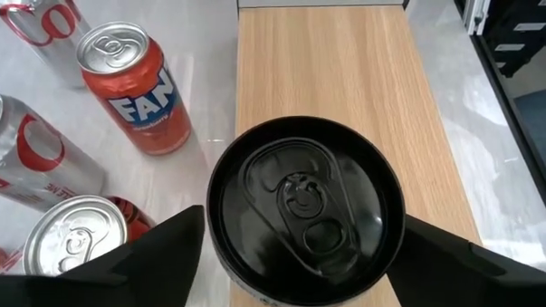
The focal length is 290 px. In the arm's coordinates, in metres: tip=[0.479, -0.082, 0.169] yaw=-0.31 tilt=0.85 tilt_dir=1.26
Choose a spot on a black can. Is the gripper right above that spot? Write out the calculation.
Black can: pixel (307, 208)
Where the gripper would land: (285, 217)
Offset right in the picture ≈ 0.005 m
Offset up in the picture ≈ -0.006 m, after correcting for the viewing angle (in raw pixels, the point is above the landing spot)
Picture right, in the arm's axes = (cos(yaw), sin(yaw)) = (cos(-0.31), sin(-0.31)) = (0.952, -0.305)
Picture up, in the arm's axes = (-sin(yaw), cos(yaw)) = (0.305, 0.952)
Move = offset right × picture right + offset up × picture up = 0.005 × (0.952, -0.305) + (-0.006) × (0.305, 0.952) = (0.003, -0.007) m
New position = tip + move = (0.479, -0.082) + (0.003, -0.007) = (0.482, -0.089) m
Length of the move = √(0.003² + (-0.007)²) = 0.008 m
Lined up (within 0.02 m)? 0.008 < 0.02, so yes
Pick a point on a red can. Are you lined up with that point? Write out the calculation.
Red can: pixel (128, 80)
Where the gripper would land: (285, 217)
Offset right in the picture ≈ -0.105 m
Offset up in the picture ≈ 0.123 m
Picture right, in the arm's axes = (cos(yaw), sin(yaw)) = (cos(-0.31), sin(-0.31)) = (0.952, -0.305)
Picture up, in the arm's axes = (-sin(yaw), cos(yaw)) = (0.305, 0.952)
Move = offset right × picture right + offset up × picture up = -0.105 × (0.952, -0.305) + 0.123 × (0.305, 0.952) = (-0.062, 0.149) m
New position = tip + move = (0.479, -0.082) + (-0.062, 0.149) = (0.417, 0.067) m
Length of the move = √((-0.062)² + 0.149²) = 0.161 m
Lined up (within 0.02 m)? 0.161 ≥ 0.02, so no
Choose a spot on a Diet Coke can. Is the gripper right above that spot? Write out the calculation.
Diet Coke can: pixel (27, 164)
Where the gripper would land: (285, 217)
Offset right in the picture ≈ -0.176 m
Offset up in the picture ≈ 0.065 m
Picture right, in the arm's axes = (cos(yaw), sin(yaw)) = (cos(-0.31), sin(-0.31)) = (0.952, -0.305)
Picture up, in the arm's axes = (-sin(yaw), cos(yaw)) = (0.305, 0.952)
Move = offset right × picture right + offset up × picture up = -0.176 × (0.952, -0.305) + 0.065 × (0.305, 0.952) = (-0.148, 0.116) m
New position = tip + move = (0.479, -0.082) + (-0.148, 0.116) = (0.331, 0.034) m
Length of the move = √((-0.148)² + 0.116²) = 0.188 m
Lined up (within 0.02 m)? 0.188 ≥ 0.02, so no
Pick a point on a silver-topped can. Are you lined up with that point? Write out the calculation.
Silver-topped can: pixel (80, 231)
Where the gripper would land: (285, 217)
Offset right in the picture ≈ -0.109 m
Offset up in the picture ≈ 0.010 m, after correcting for the viewing angle (in raw pixels, the point is below the landing spot)
Picture right, in the arm's axes = (cos(yaw), sin(yaw)) = (cos(-0.31), sin(-0.31)) = (0.952, -0.305)
Picture up, in the arm's axes = (-sin(yaw), cos(yaw)) = (0.305, 0.952)
Move = offset right × picture right + offset up × picture up = -0.109 × (0.952, -0.305) + 0.010 × (0.305, 0.952) = (-0.101, 0.043) m
New position = tip + move = (0.479, -0.082) + (-0.101, 0.043) = (0.378, -0.039) m
Length of the move = √((-0.101)² + 0.043²) = 0.110 m
Lined up (within 0.02 m)? 0.110 ≥ 0.02, so no
